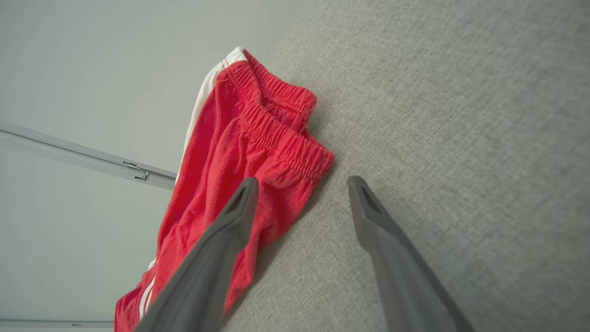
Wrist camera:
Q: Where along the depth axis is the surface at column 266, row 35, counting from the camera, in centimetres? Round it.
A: 58cm
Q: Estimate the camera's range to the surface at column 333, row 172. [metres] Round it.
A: 0.13m
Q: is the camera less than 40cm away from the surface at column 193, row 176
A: yes
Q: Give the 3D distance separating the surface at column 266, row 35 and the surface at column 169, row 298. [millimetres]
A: 637mm
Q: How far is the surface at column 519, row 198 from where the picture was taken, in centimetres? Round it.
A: 7cm
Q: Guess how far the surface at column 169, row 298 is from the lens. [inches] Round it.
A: 2in
